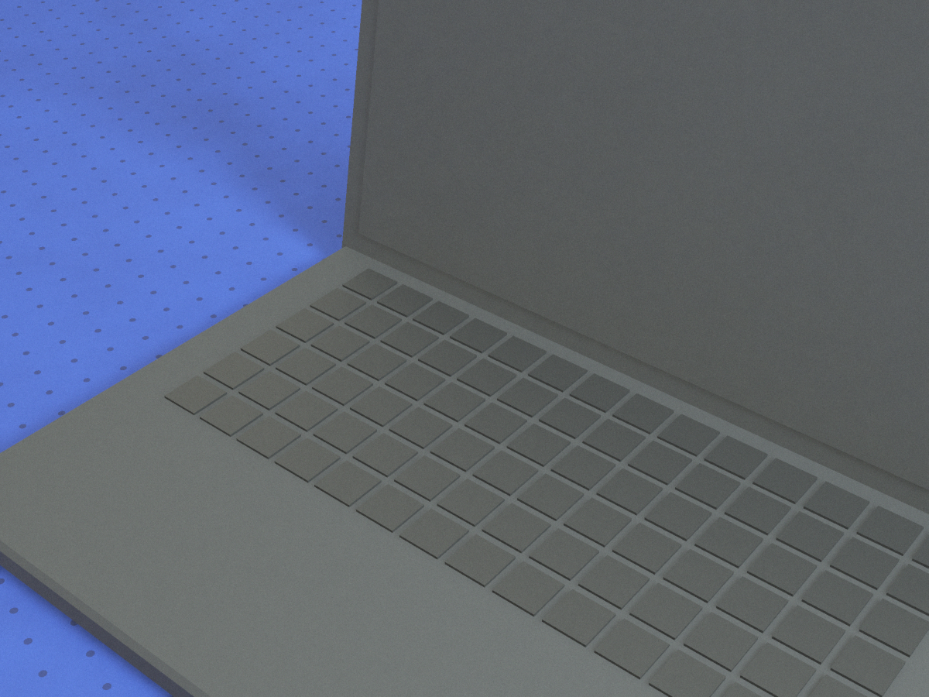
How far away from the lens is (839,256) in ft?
1.414

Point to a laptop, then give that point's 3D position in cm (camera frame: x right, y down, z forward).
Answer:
(546,382), at (3.1, 1.3, 49.5)

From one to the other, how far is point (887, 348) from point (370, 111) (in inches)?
8.93

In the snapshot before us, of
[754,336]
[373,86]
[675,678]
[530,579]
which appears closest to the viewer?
[675,678]

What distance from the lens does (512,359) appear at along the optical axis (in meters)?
0.506

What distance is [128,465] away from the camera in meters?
0.457

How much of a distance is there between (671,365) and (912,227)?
106 mm

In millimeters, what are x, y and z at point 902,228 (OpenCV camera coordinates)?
(136, -37, 415)

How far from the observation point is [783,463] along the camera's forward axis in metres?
0.459

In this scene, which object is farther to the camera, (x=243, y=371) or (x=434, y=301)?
(x=434, y=301)

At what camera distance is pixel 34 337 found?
0.538 metres

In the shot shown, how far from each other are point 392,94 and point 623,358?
0.140 metres

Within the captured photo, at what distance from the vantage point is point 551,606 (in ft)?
1.333

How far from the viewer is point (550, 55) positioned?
47.6cm

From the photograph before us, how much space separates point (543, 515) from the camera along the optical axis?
1.439 feet

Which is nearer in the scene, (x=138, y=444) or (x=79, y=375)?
(x=138, y=444)

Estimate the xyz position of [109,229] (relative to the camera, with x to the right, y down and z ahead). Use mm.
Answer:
(-161, -54, 605)

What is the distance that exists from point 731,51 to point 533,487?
0.157 m
